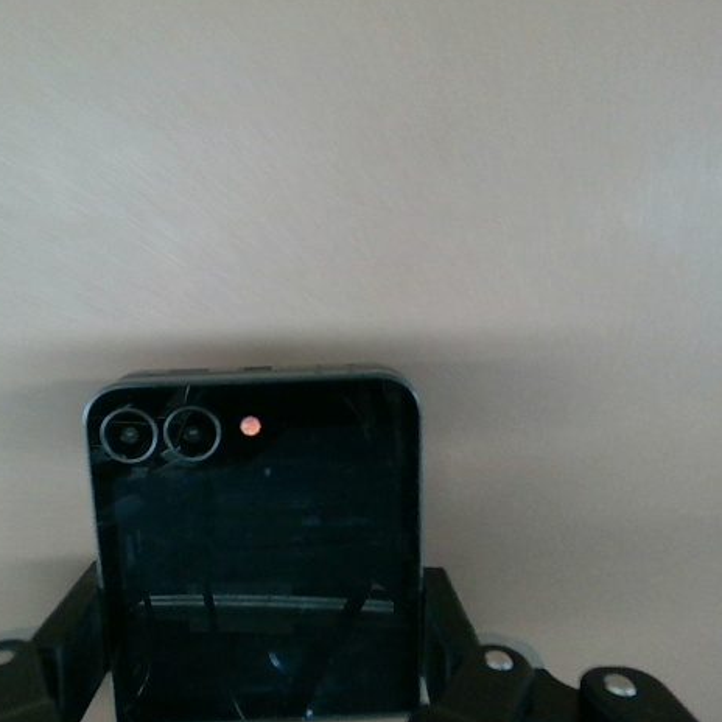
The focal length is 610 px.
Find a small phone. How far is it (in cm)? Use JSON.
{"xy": [255, 489], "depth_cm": 12.7}
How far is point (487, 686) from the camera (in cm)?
10.1
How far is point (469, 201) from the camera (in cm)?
17.4
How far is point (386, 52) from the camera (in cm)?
16.6
